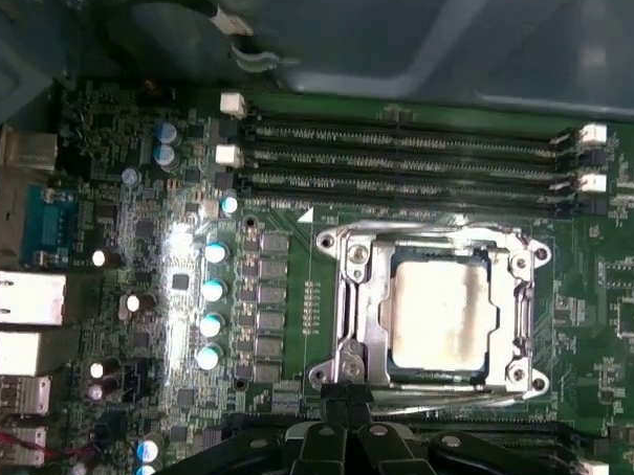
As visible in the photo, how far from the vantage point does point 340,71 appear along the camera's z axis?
0.17 metres

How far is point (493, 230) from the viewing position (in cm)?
17.9

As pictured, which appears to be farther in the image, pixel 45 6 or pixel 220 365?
pixel 220 365

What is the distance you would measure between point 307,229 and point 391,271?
39 millimetres

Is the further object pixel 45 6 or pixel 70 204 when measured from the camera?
pixel 70 204

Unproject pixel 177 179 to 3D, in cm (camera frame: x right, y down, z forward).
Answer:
(-5.9, -2.4, 17.5)

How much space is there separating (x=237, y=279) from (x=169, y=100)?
0.08 m

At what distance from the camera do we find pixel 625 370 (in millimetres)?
181

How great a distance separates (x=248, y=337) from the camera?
171mm

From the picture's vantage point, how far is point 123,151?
0.573ft

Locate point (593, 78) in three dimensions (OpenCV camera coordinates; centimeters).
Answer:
(10.7, -6.1, 15.8)

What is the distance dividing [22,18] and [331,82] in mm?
107

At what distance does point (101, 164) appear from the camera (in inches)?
6.83

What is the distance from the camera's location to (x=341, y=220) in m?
0.18

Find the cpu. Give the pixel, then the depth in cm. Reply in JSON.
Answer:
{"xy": [437, 317], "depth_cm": 16.9}

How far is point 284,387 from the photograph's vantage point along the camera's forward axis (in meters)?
0.17

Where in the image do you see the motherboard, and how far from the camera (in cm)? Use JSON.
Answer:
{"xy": [144, 143], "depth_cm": 17.5}

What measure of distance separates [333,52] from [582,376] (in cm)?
17.4
